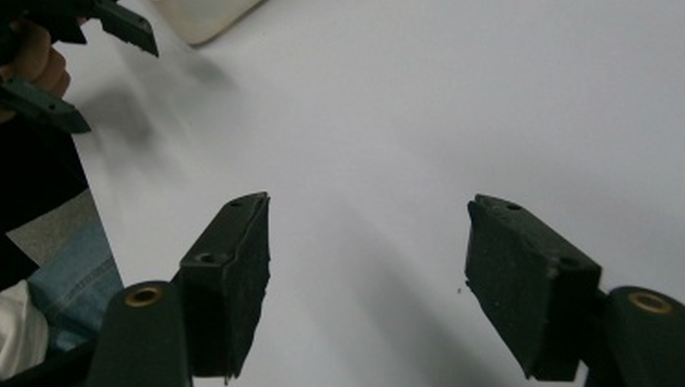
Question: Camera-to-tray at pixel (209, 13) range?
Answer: 316 millimetres.

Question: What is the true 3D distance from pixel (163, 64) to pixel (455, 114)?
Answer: 276 millimetres.

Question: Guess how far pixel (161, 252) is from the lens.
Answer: 211 millimetres.

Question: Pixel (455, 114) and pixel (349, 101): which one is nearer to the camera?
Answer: Pixel (455, 114).

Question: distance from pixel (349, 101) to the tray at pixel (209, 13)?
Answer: 170 millimetres.

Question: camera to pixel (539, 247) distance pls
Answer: 73 millimetres.

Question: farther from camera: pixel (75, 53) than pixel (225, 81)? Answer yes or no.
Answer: Yes.

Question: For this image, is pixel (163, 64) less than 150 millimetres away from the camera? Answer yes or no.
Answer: No.

